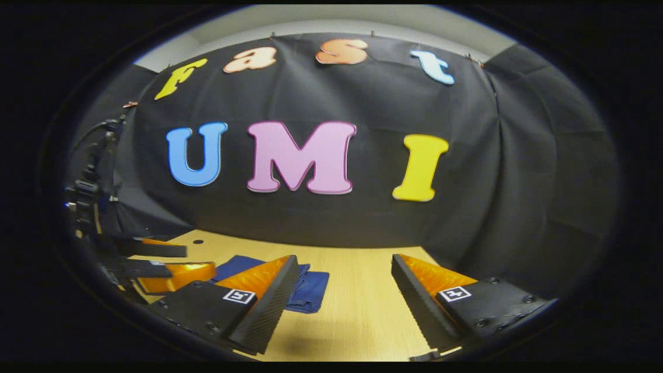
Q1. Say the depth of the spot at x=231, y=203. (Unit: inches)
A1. about 28.6 inches

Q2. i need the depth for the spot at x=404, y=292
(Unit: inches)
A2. about 4.0 inches

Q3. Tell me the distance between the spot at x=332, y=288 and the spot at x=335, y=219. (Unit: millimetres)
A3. about 314 millimetres

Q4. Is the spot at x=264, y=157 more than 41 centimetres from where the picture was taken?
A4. yes

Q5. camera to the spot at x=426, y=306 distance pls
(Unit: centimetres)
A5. about 6.5 centimetres

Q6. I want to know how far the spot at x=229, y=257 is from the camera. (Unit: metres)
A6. about 0.629 metres

